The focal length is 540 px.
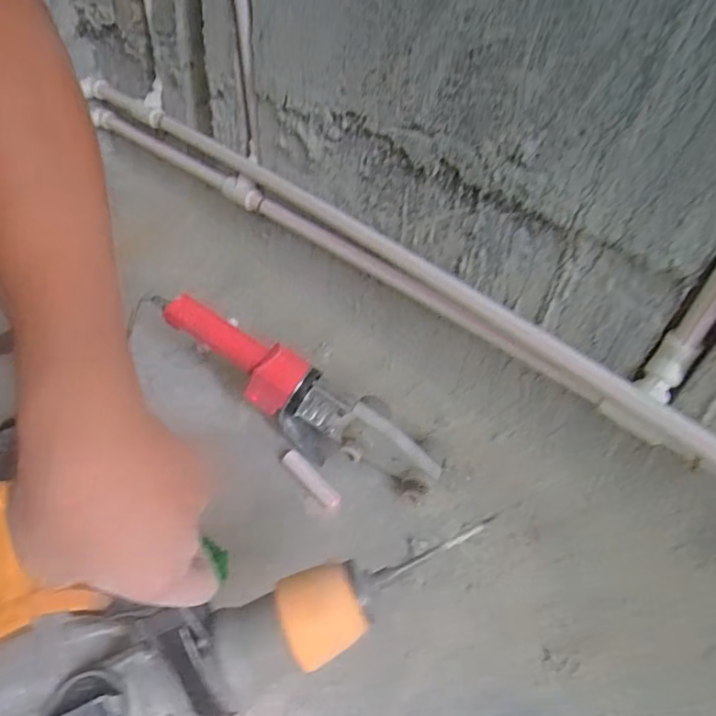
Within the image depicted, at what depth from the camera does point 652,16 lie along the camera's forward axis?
0.349 metres

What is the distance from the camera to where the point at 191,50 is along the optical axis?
0.724 m

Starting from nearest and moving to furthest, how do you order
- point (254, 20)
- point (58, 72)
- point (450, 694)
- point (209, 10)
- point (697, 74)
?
point (58, 72)
point (697, 74)
point (450, 694)
point (254, 20)
point (209, 10)

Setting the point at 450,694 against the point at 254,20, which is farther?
the point at 254,20

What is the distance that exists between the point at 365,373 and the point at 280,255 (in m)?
0.214

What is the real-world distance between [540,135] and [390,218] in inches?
7.91

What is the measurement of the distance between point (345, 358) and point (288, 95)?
1.089ft

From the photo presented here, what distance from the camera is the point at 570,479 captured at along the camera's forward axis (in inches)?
22.54

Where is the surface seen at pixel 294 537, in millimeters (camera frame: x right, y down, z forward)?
(-66, 185, 552)

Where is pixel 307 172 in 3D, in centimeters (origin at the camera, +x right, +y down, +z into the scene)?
(-6.2, -22.5, 65.1)

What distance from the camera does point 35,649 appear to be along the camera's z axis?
13.21 inches

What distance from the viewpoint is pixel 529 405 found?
57.9cm

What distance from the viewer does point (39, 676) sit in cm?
33.1

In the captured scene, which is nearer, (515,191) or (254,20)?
(515,191)

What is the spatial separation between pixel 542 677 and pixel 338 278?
0.484m

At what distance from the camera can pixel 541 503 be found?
57.6 cm

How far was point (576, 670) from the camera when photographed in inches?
18.94

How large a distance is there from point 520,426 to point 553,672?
236 mm

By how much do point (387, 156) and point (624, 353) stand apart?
30.0 cm

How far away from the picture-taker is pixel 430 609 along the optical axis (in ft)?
1.661

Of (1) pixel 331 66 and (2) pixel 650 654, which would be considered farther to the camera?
(1) pixel 331 66

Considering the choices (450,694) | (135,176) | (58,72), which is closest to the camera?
(58,72)

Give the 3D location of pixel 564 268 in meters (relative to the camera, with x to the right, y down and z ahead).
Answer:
(0.183, -0.080, 0.478)
